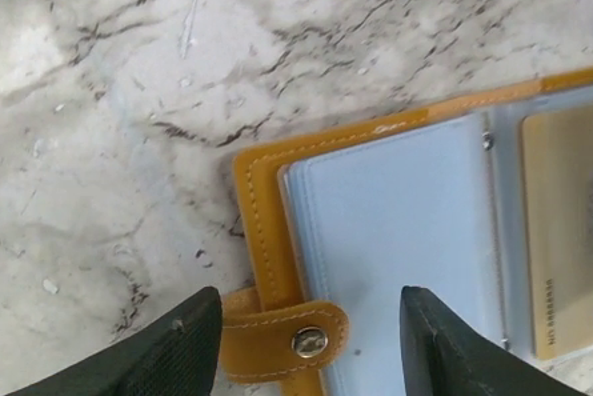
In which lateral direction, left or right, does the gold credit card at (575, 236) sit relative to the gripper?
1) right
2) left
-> 1) right
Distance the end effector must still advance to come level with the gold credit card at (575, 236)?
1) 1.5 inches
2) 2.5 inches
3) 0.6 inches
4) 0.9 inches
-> 1) 1.5 inches
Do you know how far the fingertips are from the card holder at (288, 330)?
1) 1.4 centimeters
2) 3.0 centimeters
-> 1) 1.4 centimeters
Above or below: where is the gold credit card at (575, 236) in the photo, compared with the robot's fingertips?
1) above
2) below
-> 1) above
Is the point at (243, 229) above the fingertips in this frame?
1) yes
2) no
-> 1) yes
